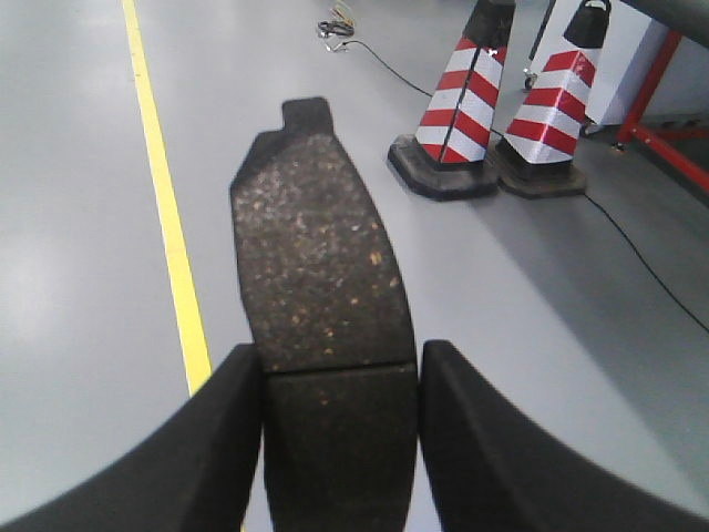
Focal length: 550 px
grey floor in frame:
YES.
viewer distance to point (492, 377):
135cm.
